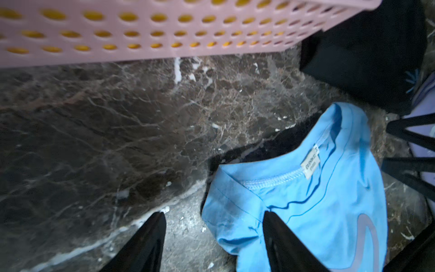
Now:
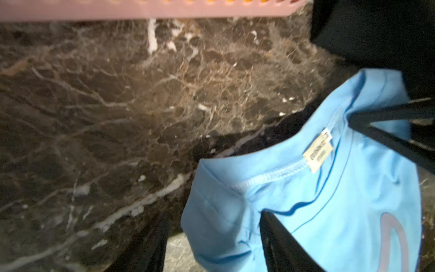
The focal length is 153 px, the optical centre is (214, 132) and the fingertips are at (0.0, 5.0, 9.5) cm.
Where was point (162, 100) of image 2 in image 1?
[185, 121]
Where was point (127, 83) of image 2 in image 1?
[158, 108]
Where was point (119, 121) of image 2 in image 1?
[151, 138]
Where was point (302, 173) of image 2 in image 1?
[298, 179]
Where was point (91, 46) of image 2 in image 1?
[131, 79]
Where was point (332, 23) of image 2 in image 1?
[317, 58]
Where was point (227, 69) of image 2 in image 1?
[234, 94]
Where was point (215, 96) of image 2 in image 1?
[225, 116]
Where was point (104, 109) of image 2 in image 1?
[140, 128]
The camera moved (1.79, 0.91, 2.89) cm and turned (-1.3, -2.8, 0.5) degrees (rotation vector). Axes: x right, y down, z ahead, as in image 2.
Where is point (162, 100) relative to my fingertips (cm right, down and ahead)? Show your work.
Same point in image 1: (185, 121)
Lens distortion: small
With the camera's turn undone = (185, 121) rotated by (1.3, 2.8, -0.5) degrees = (193, 118)
Parallax in x = 193 - 162 = 31 px
Pixels from centre = 193 - 214 = -21 px
Depth = (focal length * move right - pixels from centre * move ahead) / parallax = (153 * 1.79 - (-21) * 2.89) / 31 = (273.87 - (-60.69)) / 31 = 334.56 / 31 = 10.8 cm
Right of the camera: about -3.7 cm
Down from the camera: about -2.1 cm
Offset = (right, down, depth) - fingertips = (-3.7, -2.1, 10.8) - (0.0, 5.0, 9.5) = (-3.7, -7.1, 1.3) cm
Between the fingers? no
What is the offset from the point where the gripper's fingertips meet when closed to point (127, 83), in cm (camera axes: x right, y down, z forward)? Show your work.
Same point in image 1: (158, 108)
Lens distortion: small
With the camera's turn undone = (158, 108) rotated by (1.3, 2.8, -0.5) degrees = (166, 105)
Parallax in x = 166 - 127 = 39 px
Pixels from centre = 166 - 214 = -48 px
Depth = (focal length * move right - pixels from centre * move ahead) / parallax = (153 * 1.79 - (-48) * 2.89) / 39 = (273.87 - (-138.72)) / 39 = 412.59 / 39 = 10.6 cm
Right of the camera: about -6.0 cm
Down from the camera: about -3.2 cm
Offset = (right, down, depth) - fingertips = (-6.0, -3.2, 10.6) - (0.0, 5.0, 9.5) = (-6.0, -8.2, 1.1) cm
Between the fingers? no
